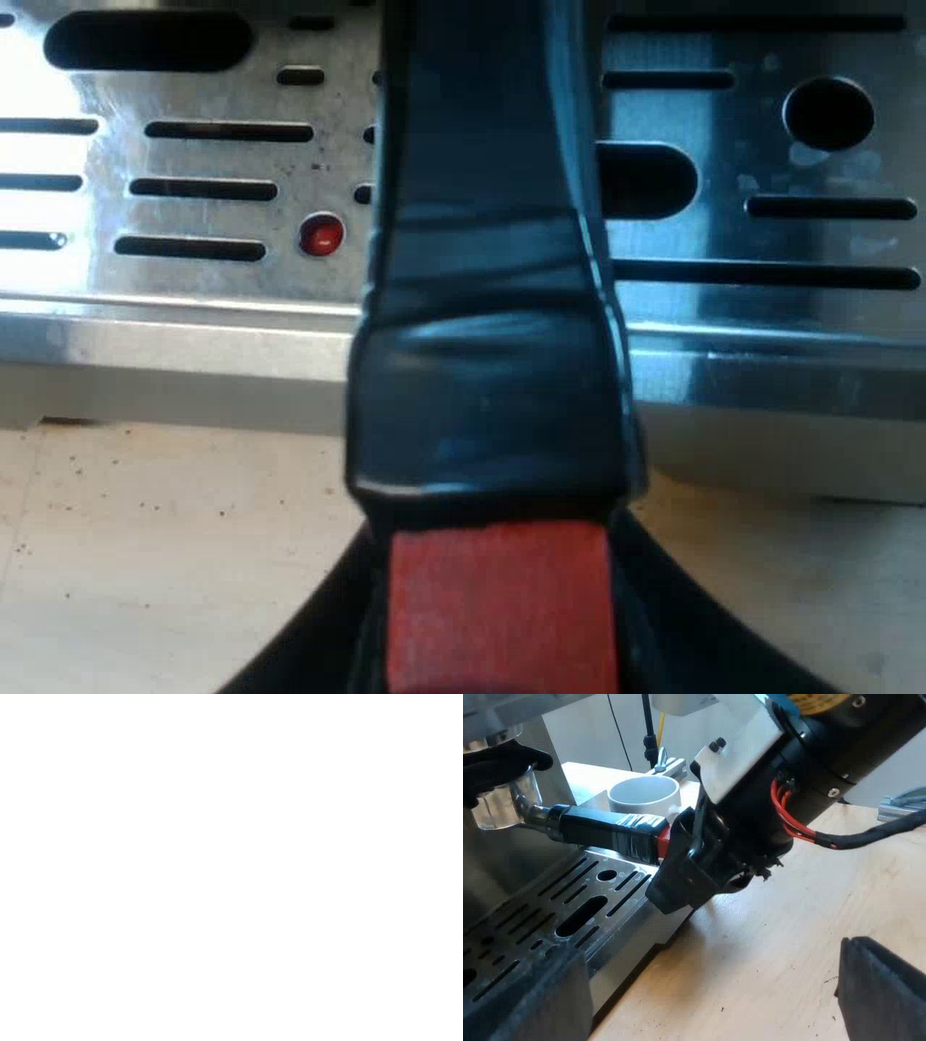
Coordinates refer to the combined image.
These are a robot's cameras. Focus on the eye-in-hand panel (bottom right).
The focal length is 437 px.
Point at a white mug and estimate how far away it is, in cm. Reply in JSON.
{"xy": [644, 795], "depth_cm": 52.7}
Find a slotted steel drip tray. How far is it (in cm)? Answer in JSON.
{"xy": [550, 911], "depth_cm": 38.2}
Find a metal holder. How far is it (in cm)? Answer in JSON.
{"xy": [503, 802], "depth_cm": 29.1}
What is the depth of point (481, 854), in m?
0.37
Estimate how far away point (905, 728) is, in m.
0.20
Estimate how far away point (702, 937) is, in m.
0.42
